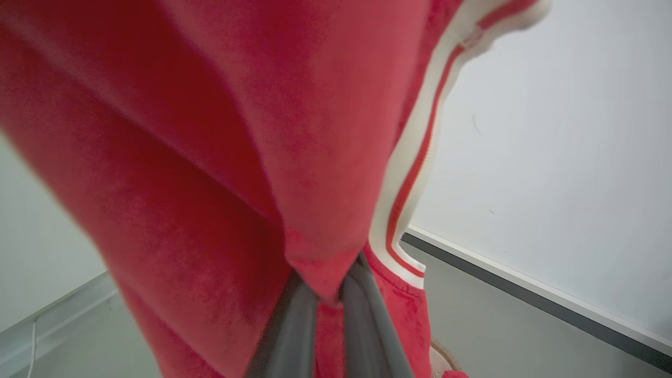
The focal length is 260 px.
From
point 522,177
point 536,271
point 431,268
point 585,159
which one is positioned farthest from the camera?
point 431,268

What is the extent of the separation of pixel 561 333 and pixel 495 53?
1.795ft

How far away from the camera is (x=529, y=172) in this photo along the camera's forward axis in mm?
460

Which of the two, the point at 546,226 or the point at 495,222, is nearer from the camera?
the point at 546,226

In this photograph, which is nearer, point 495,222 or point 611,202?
point 611,202

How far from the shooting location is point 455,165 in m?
0.557

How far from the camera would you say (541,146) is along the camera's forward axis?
16.71 inches

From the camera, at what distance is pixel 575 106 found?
365 millimetres

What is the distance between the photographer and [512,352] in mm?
482

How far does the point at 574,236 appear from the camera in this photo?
0.458 metres

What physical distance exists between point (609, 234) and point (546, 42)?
1.111ft

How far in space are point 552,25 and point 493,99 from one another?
0.125m

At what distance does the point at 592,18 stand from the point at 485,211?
364mm

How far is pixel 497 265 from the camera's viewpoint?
23.79 inches

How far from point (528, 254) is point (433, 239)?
222 millimetres

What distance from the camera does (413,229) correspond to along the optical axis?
0.733m

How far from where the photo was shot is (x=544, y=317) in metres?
0.519

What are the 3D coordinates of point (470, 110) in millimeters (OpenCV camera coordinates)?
(262, -187, 477)

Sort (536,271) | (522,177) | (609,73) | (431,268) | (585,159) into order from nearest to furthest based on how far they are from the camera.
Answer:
(609,73) < (585,159) < (522,177) < (536,271) < (431,268)

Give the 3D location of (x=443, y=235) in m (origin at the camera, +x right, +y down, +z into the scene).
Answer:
(0.299, 0.071, 0.684)

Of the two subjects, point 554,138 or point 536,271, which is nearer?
point 554,138

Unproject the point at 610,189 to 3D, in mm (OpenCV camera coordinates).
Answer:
(446, -32, 384)

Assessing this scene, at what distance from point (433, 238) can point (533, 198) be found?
10.60 inches
